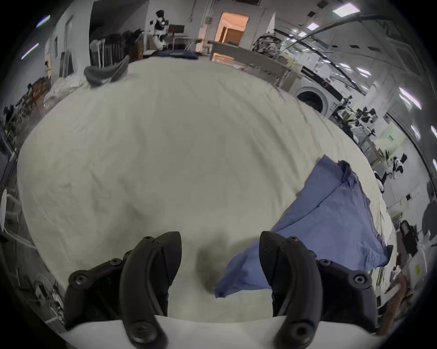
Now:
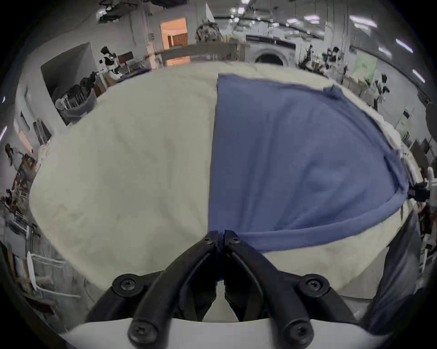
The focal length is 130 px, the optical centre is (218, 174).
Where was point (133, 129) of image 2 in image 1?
[165, 171]
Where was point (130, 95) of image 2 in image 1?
[169, 89]
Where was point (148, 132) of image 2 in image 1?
[185, 191]
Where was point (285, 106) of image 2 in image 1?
[323, 200]
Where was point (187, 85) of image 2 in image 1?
[241, 116]
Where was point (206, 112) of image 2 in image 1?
[259, 189]
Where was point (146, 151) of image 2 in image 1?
[181, 229]
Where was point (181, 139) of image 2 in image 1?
[227, 228]
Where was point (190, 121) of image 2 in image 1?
[241, 199]
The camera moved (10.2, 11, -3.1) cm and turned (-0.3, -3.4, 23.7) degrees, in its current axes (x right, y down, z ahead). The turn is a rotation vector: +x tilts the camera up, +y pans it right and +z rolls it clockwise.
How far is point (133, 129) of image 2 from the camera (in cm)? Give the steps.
In image 1: (165, 171)
Lens distortion: too large to triangulate
Depth ~ 20.6 cm
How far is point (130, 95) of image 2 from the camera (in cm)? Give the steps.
In image 1: (169, 89)
Lens distortion: too large to triangulate
Depth ~ 32.3 cm
